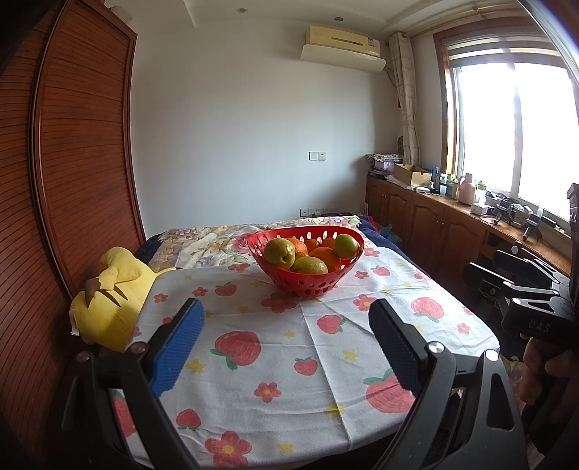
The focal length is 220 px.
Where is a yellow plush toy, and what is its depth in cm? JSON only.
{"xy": [109, 300], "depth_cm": 46.1}
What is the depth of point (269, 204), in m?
2.281
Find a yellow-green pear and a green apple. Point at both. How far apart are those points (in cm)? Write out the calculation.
Yellow-green pear: at (279, 251), depth ≈ 37.4 cm
Green apple: at (346, 246), depth ≈ 43.9 cm
Offset in the image plane ≈ 13.2 cm
Depth offset = 43.9 - 37.4 = 6.5 cm
Distance = sqrt(offset in the image plane^2 + depth offset^2) = sqrt(13.2^2 + 6.5^2) = 14.7 cm
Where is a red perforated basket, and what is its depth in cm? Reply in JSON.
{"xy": [308, 286], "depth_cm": 39.4}
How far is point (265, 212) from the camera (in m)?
2.307
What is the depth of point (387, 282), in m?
0.484
